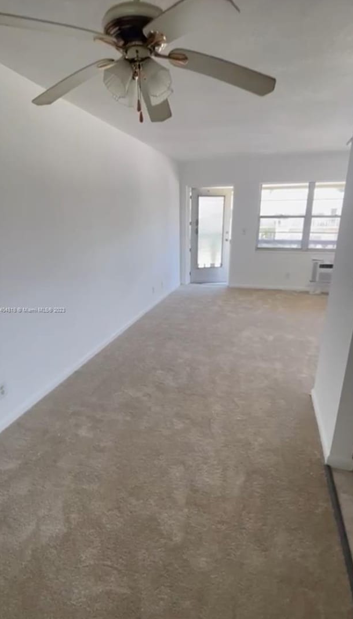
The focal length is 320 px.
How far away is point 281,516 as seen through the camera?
158 cm

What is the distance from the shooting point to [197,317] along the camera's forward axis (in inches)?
180

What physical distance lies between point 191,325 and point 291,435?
2249 mm

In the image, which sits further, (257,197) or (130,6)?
(257,197)

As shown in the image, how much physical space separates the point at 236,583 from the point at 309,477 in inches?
29.1

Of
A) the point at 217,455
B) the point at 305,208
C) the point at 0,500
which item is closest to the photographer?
the point at 0,500

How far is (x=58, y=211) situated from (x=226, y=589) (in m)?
2.61

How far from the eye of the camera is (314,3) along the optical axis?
1427mm

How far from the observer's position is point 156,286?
521 cm

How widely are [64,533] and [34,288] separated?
163cm

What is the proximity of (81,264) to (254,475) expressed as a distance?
226 centimetres

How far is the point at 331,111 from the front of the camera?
298 centimetres

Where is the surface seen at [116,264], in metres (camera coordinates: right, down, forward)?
(-0.70, -0.53, 3.74)

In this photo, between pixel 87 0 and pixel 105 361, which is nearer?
pixel 87 0

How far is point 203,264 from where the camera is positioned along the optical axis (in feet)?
22.9

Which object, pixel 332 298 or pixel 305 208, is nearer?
pixel 332 298

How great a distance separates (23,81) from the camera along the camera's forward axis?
2.19m

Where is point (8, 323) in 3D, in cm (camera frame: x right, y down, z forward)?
(-116, 10, 223)

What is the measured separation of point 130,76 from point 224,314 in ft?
12.1

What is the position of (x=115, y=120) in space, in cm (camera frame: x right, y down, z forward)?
(-60, -186, 317)

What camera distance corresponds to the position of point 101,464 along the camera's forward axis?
1911 millimetres

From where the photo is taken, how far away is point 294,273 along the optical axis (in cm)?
617

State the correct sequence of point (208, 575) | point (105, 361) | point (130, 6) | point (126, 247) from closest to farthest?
point (130, 6)
point (208, 575)
point (105, 361)
point (126, 247)
